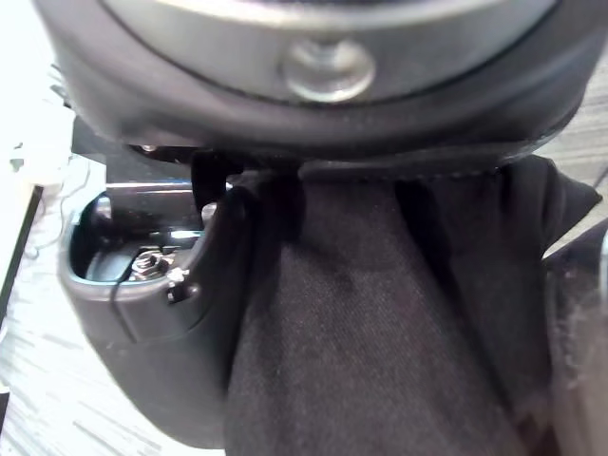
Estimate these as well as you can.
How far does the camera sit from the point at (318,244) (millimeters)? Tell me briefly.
Relative to the camera, the point at (318,244) sits at a depth of 72 mm.
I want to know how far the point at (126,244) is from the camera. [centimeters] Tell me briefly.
Measured from the camera, the point at (126,244) is 6.8 cm away.
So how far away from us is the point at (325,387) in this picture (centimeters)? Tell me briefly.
The point at (325,387) sits 5.6 cm from the camera.
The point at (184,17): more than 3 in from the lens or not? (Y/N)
N
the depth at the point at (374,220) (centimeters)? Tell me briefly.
The depth of the point at (374,220) is 7.1 cm.
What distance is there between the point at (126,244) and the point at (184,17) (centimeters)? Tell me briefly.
Taking depth into account, the point at (126,244) and the point at (184,17) are 5.2 cm apart.
